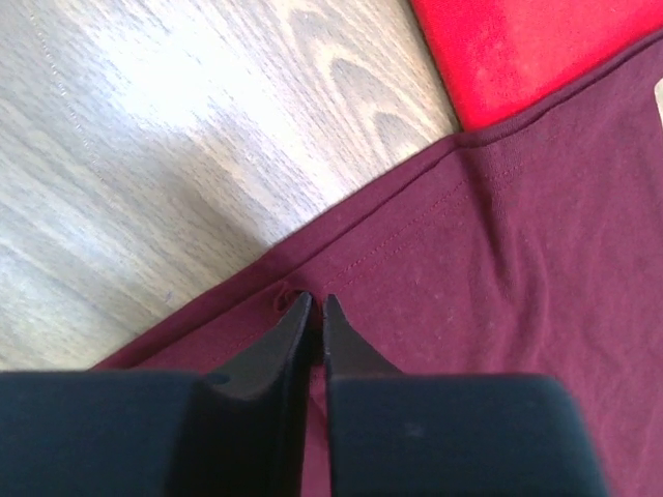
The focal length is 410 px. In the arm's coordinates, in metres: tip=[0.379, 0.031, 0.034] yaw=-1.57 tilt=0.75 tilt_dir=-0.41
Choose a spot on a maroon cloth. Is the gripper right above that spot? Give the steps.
Maroon cloth: at (505, 253)
Where the gripper would land: (305, 292)
Error right in the picture ≈ 0.098 m
Error up in the picture ≈ 0.009 m
Picture right, in the arm's axes = (cos(yaw), sin(yaw)) = (cos(-1.57), sin(-1.57)) = (0.001, -1.000)
Picture up, in the arm's axes = (-sin(yaw), cos(yaw)) = (1.000, 0.001)
Move = error right × picture right + error up × picture up = 0.098 × (0.001, -1.000) + 0.009 × (1.000, 0.001) = (0.009, -0.098) m
Target = tip + move = (0.379, 0.031) + (0.009, -0.098) = (0.388, -0.067) m
Distance to move = √(0.009² + (-0.098)²) = 0.098 m
Lined up (within 0.02 m)? 0.098 ≥ 0.02, so no
